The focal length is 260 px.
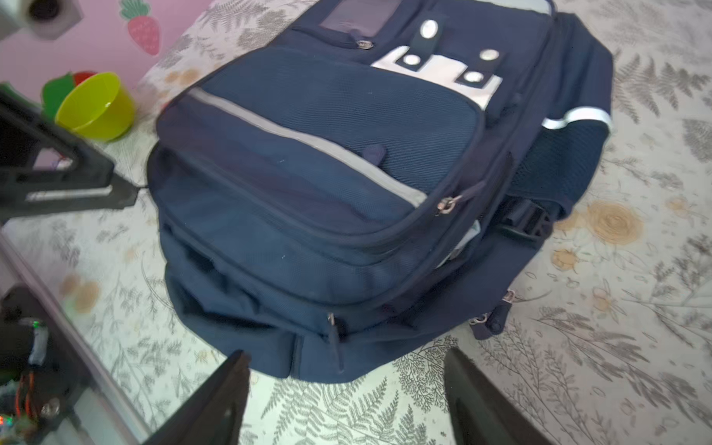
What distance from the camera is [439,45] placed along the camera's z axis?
0.843ft

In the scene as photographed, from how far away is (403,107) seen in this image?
0.630ft

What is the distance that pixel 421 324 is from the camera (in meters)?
0.183

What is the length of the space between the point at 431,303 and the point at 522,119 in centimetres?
15.2

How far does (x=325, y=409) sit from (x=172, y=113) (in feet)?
0.887

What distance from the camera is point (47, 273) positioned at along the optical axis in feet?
1.130

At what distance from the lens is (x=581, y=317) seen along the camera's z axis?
0.719 feet

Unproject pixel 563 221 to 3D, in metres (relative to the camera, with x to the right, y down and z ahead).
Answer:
(0.191, -0.001, 0.248)

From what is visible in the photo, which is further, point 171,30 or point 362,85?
point 171,30

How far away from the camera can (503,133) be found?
0.197m

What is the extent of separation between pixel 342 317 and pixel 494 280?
0.116m

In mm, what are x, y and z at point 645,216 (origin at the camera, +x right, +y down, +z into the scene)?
(253, -5, 238)

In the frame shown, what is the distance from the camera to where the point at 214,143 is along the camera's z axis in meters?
0.188

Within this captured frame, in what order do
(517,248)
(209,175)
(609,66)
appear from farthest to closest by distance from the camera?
(609,66) → (517,248) → (209,175)

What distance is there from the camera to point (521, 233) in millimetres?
203

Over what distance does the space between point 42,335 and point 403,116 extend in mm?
457

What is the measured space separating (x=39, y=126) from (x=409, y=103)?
8.27 inches

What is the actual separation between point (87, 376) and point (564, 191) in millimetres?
497

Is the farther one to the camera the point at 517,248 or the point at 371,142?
the point at 517,248

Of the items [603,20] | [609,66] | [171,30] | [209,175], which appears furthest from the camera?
[171,30]

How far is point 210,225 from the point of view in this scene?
0.578 feet

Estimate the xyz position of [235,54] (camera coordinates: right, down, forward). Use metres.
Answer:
(-0.214, -0.280, 0.448)

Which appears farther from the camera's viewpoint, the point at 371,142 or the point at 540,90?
the point at 540,90
